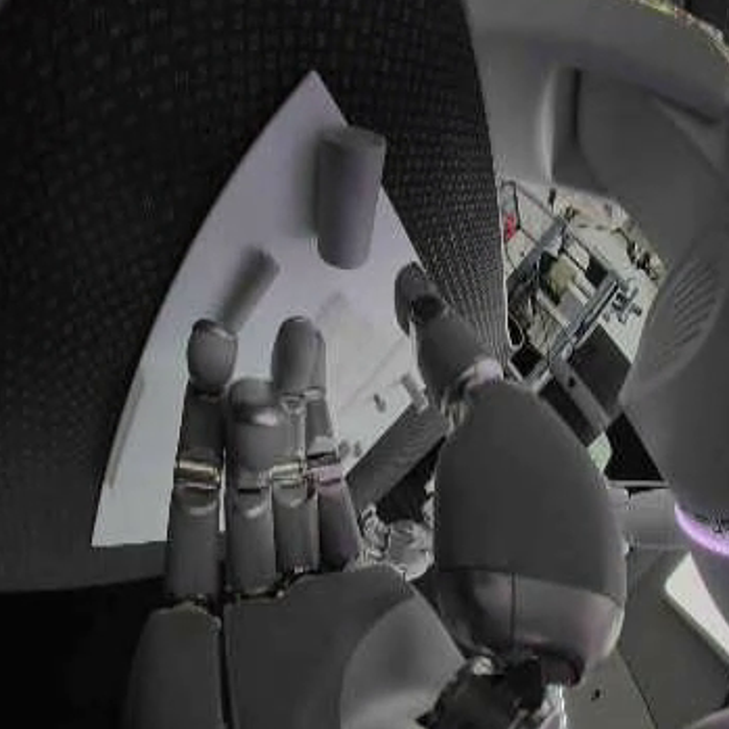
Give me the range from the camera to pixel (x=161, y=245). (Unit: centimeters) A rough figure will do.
~12 centimeters.
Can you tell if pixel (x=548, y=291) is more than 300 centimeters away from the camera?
No.
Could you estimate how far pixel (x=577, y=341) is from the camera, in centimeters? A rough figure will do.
~110 centimeters.
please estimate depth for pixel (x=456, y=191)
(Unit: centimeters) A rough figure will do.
~23 centimeters.
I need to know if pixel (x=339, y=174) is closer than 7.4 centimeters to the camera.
No.
